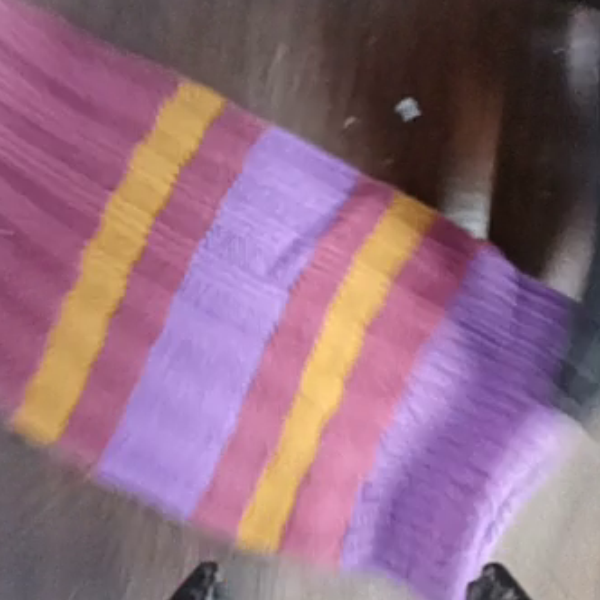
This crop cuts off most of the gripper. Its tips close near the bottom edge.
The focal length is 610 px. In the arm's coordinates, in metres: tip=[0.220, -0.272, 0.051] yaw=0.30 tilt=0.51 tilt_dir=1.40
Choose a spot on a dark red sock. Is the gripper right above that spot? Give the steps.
Dark red sock: pixel (203, 315)
Where the gripper would land: (307, 512)
Gap right in the picture ≈ -0.023 m
Gap up in the picture ≈ 0.046 m
Picture right, in the arm's axes = (cos(yaw), sin(yaw)) = (cos(0.30), sin(0.30)) = (0.955, 0.296)
Picture up, in the arm's axes = (-sin(yaw), cos(yaw)) = (-0.296, 0.955)
Move = gap right × picture right + gap up × picture up = -0.023 × (0.955, 0.296) + 0.046 × (-0.296, 0.955) = (-0.036, 0.037) m
Goal = tip + move = (0.220, -0.272) + (-0.036, 0.037) = (0.184, -0.235) m
Distance to move = √((-0.036)² + 0.037²) = 0.052 m
Lined up (within 0.02 m)? 0.052 ≥ 0.02, so no
